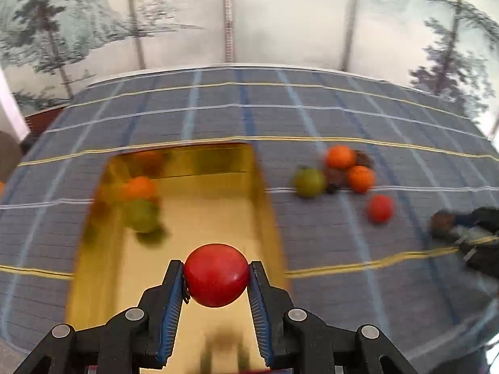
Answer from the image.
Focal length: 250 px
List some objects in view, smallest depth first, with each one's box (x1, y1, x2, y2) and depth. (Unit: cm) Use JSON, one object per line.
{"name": "green fruit", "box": [124, 199, 160, 234], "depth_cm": 24.3}
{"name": "green fruit", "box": [293, 166, 326, 198], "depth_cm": 26.3}
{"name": "orange fruit", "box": [123, 176, 158, 201], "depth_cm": 26.7}
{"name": "orange fruit", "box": [348, 166, 375, 194], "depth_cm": 26.8}
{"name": "brown round fruit", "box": [323, 168, 348, 194], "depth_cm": 27.5}
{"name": "orange fruit", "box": [325, 145, 356, 170], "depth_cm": 28.4}
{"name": "brown round fruit", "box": [355, 150, 373, 169], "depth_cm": 29.2}

